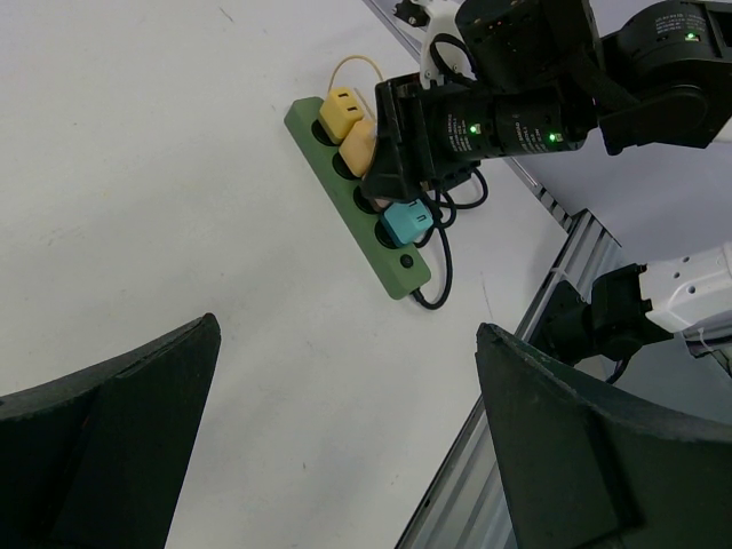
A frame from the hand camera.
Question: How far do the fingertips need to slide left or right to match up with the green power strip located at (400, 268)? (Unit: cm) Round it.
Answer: 4 to the right

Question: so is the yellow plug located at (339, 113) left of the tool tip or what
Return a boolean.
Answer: true

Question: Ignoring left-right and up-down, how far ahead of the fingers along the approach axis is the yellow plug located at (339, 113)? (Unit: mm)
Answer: 353

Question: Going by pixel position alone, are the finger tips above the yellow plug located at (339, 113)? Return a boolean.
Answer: false

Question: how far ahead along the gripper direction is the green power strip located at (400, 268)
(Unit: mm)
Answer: 236

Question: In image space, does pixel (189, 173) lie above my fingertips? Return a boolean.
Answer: true

